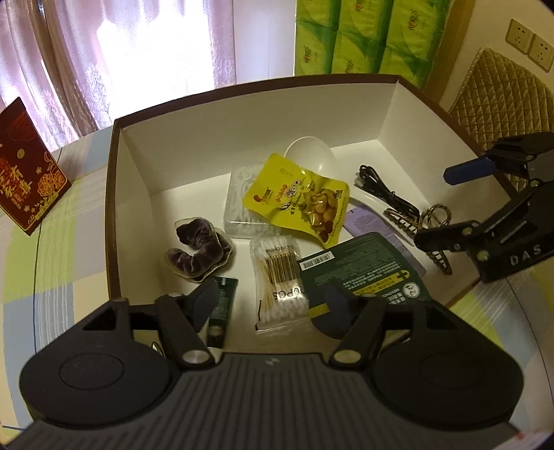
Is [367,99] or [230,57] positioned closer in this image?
[367,99]

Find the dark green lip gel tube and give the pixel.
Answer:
[223,305]

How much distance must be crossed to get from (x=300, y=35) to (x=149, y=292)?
466 mm

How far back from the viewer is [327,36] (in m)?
0.358

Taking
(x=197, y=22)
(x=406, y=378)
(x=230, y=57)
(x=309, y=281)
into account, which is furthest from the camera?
(x=230, y=57)

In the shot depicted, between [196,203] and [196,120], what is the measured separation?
0.316ft

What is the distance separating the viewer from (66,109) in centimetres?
83.9

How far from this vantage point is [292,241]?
235 millimetres

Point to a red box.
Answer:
[24, 173]

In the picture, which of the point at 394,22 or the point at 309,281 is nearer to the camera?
the point at 309,281

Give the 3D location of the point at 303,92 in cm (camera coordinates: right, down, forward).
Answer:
(3.4, -13.8, 25.5)

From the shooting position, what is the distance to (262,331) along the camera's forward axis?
212mm

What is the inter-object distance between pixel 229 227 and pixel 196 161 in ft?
0.294

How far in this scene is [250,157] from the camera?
0.998 feet

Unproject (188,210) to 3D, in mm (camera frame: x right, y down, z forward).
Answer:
(-94, -10, 282)

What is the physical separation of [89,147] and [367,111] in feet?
1.439

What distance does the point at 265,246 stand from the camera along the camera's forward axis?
232mm

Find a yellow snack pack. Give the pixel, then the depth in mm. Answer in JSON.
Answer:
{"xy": [297, 200], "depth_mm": 249}

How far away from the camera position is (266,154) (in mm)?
310

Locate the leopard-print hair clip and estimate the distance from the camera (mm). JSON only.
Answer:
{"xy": [434, 221], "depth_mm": 260}

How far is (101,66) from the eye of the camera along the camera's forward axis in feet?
2.685
